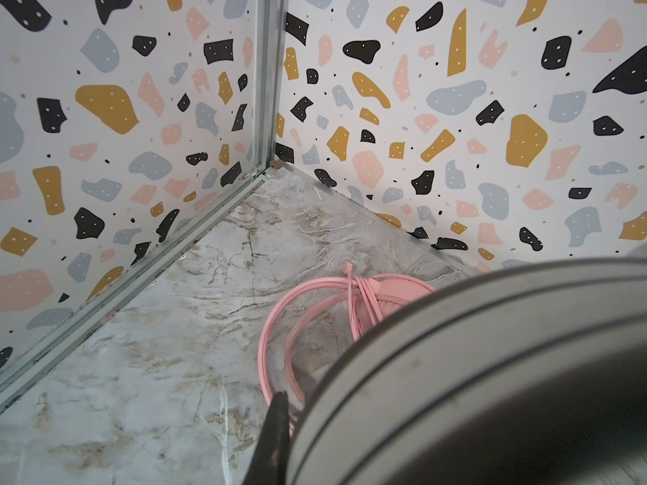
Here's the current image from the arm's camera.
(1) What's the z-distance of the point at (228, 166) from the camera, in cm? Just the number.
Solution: 49.0
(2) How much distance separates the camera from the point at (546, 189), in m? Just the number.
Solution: 0.386
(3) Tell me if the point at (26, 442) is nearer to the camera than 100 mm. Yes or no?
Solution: No
